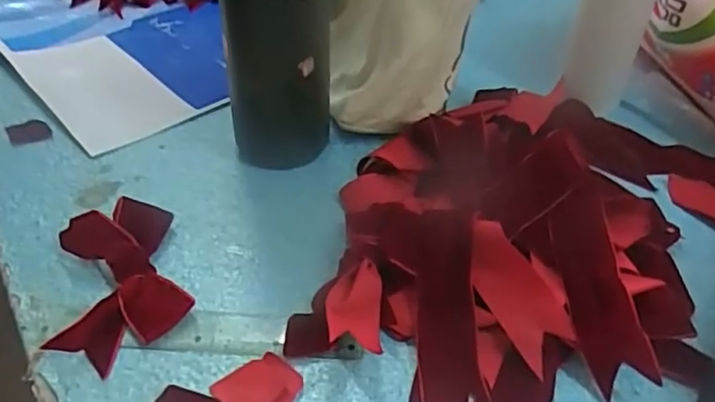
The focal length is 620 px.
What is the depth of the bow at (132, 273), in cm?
42.0
